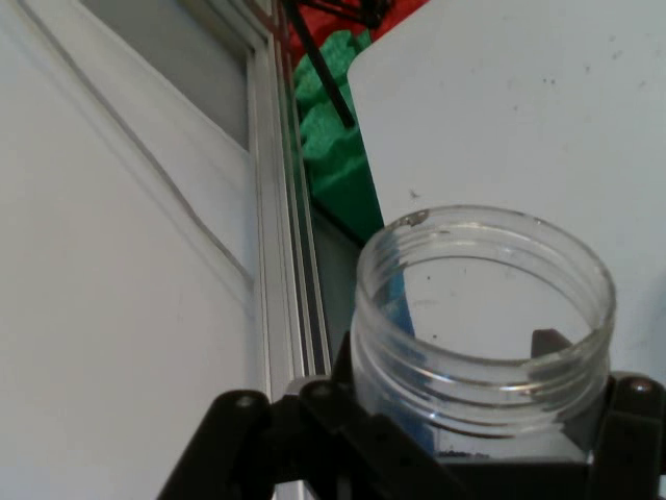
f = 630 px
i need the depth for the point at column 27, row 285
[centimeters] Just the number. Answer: 51.1
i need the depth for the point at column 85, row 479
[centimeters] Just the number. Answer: 46.6
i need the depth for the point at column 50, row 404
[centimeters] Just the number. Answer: 47.4
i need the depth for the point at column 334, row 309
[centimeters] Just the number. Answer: 92.4
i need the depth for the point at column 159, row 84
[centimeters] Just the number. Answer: 83.8
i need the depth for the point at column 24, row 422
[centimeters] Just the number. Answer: 45.1
